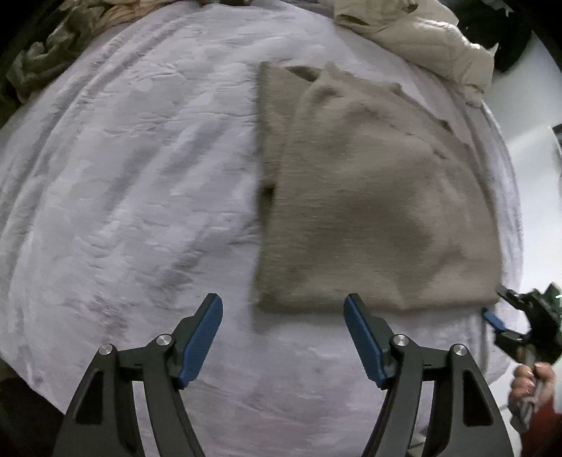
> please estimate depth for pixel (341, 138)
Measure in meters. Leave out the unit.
0.183
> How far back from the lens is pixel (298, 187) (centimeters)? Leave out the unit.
16.3
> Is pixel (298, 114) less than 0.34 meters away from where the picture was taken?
yes
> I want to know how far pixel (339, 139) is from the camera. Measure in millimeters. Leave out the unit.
182
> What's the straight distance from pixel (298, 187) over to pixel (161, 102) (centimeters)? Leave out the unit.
16.1
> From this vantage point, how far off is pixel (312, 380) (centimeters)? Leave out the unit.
13.9
